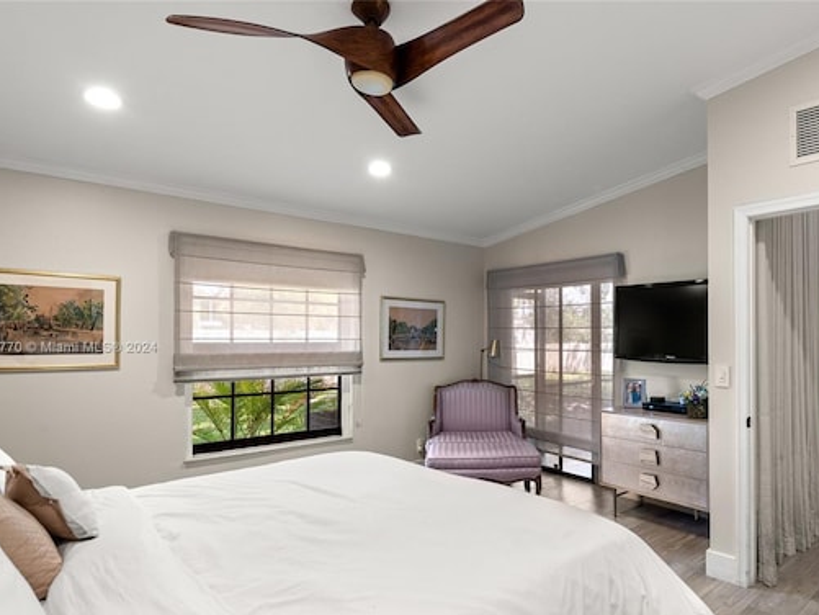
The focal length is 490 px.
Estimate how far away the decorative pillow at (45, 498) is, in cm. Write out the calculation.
Endpoints: (11, 465), (96, 537)
Physical size: about 35.9 cm
Size in the image = sqrt((96 - 11)^2 + (537 - 465)^2) = 111 px
Distance = focal length * physical size / size in the image = 490 * 35.9 / 111 = 158.5 cm
